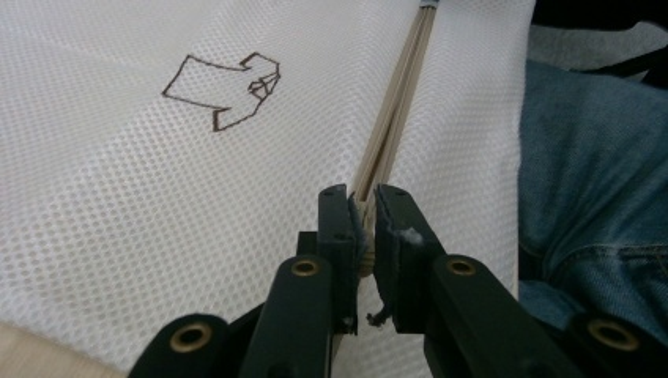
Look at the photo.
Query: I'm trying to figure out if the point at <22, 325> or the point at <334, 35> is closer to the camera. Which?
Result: It's the point at <22, 325>.
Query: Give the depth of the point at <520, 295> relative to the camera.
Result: The camera is 24.2 cm from the point at <520, 295>.
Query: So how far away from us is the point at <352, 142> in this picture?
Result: The depth is 17.7 cm.
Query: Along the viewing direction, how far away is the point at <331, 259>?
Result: The point at <331, 259> sits about 7.8 cm away.
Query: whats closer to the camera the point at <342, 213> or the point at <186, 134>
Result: The point at <342, 213> is closer.
